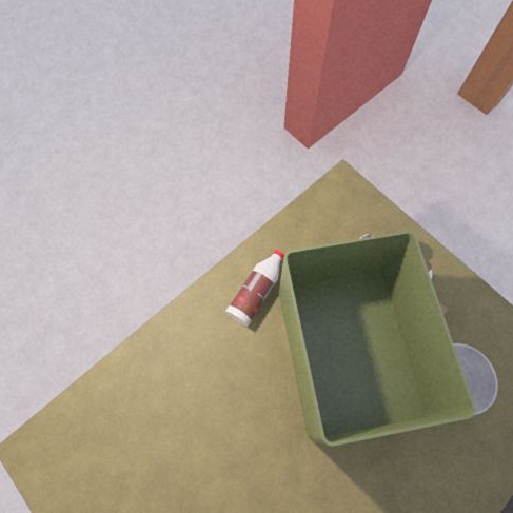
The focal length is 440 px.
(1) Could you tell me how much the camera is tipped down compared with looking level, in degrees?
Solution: 69
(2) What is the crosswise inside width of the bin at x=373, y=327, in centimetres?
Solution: 27.4
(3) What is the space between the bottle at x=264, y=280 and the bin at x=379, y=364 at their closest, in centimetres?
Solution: 1.6
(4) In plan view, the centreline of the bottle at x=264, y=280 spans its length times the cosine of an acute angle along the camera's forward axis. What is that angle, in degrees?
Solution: 33
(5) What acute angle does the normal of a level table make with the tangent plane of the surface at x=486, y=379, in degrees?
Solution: 29
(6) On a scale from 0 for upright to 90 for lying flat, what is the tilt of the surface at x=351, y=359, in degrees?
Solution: 90
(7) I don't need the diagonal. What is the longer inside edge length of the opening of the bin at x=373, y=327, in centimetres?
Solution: 36.0
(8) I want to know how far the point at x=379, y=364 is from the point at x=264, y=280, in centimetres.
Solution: 34.5
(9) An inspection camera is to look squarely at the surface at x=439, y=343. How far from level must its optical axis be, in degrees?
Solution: 0
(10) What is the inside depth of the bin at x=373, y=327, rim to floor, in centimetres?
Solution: 25.6
